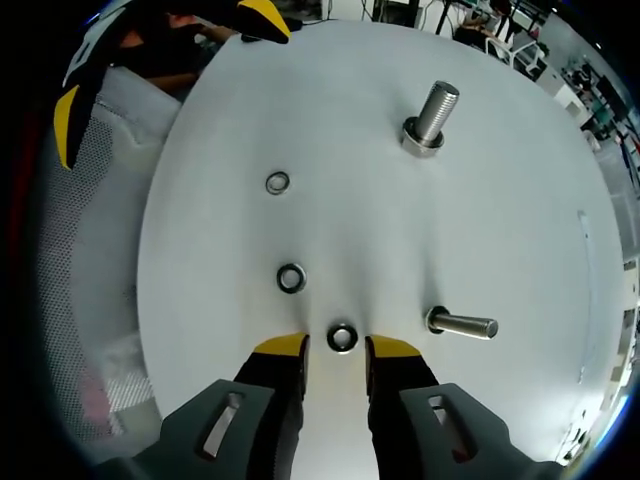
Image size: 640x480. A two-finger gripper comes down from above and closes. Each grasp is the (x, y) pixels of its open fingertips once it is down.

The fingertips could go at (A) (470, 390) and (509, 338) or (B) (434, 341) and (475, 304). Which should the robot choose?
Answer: B

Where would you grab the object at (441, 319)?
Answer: [[454, 350], [460, 295]]

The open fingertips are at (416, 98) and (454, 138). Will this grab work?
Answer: Yes

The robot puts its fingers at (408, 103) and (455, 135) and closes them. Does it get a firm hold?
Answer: Yes

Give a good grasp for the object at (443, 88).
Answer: [[395, 99], [467, 137]]

